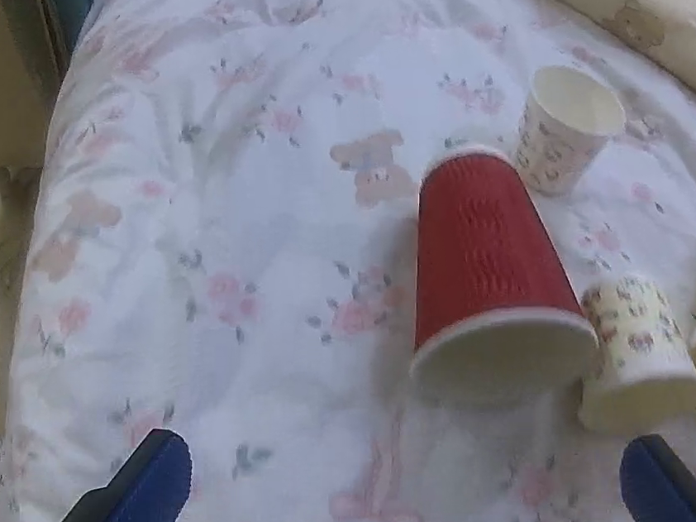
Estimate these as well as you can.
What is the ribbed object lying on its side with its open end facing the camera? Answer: A paper cup.
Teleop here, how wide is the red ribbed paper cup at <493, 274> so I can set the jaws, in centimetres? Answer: 7.1 cm.
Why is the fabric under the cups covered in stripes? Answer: It isn't striped; the fabric has a print of flowers and teddy bears.
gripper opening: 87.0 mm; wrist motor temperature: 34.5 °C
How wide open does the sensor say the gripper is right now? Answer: 87.0 mm
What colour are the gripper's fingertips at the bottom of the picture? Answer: The gripper's fingertips are dark blue.
